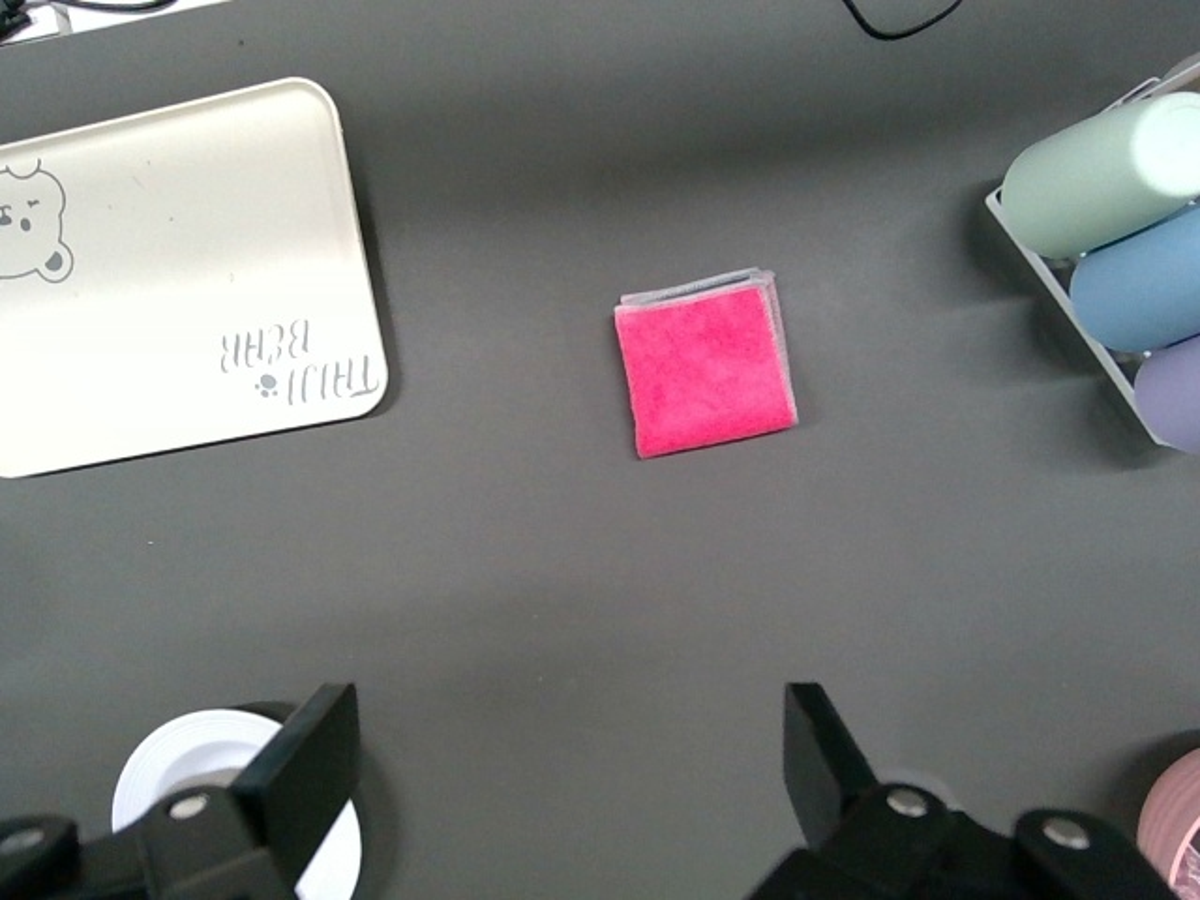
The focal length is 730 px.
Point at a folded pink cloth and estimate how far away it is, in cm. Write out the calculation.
Pixel: (705, 364)
Edges: (627, 377), (784, 347)
Size in the image = √((784 - 627)² + (377 - 347)²) = 160 px
True size ≈ 11.7 cm
Distance from the camera = focal length · true size / size in the image = 730 · 11.7 / 160 = 53.4 cm
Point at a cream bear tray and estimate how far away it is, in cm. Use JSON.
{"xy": [179, 282], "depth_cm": 59.4}
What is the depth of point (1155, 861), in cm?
48.4
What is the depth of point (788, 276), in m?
0.542
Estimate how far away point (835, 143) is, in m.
0.530
